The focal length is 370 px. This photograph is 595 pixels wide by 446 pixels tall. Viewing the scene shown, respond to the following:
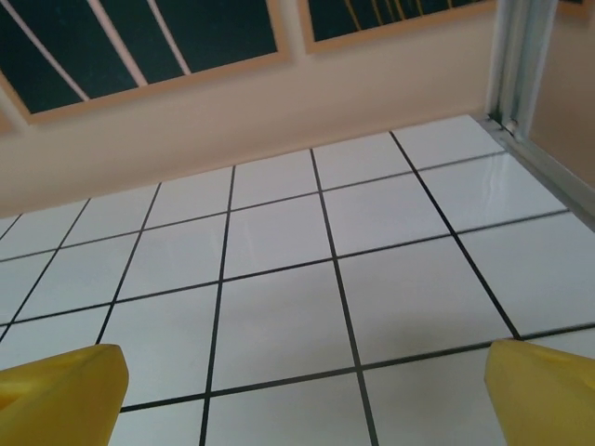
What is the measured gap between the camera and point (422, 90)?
461 mm

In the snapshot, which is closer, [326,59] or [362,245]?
[362,245]

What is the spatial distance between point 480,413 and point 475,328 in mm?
55

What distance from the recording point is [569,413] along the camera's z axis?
2.59 inches

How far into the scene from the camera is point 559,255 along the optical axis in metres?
0.264

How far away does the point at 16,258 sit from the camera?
411 mm

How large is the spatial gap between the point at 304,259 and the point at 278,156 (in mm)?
190

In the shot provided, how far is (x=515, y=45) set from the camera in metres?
0.414

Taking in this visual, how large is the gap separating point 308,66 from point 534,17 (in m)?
0.247

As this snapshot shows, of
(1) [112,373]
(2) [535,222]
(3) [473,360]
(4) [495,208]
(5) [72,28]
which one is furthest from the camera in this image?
(5) [72,28]

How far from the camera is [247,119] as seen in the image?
1.526ft

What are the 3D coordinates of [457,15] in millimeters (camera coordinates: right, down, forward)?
(182, -239, 411)

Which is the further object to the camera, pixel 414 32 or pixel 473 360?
pixel 414 32

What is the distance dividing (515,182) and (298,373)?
0.850 ft

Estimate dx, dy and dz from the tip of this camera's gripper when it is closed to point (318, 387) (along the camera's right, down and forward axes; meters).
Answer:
(0.011, 0.066, 0.134)

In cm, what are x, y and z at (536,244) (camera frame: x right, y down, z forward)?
(18.1, 1.4, 27.5)

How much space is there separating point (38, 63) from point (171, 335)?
13.85 inches

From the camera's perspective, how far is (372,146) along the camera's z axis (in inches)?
17.14

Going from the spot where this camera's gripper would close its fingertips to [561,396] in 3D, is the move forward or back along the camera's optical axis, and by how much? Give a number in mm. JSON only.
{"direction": "back", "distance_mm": 26}

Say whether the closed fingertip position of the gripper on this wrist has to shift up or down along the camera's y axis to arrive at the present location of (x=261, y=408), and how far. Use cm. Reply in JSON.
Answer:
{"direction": "down", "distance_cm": 7.7}

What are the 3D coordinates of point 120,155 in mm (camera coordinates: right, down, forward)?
(-232, -93, 478)

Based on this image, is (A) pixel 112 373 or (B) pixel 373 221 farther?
(B) pixel 373 221

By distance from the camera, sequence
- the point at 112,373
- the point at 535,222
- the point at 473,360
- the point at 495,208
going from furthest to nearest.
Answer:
the point at 495,208
the point at 535,222
the point at 473,360
the point at 112,373

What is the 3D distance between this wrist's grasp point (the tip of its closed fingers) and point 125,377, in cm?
4.7

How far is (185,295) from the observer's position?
0.312m

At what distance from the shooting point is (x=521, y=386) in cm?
7.9

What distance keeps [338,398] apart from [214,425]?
7.8cm
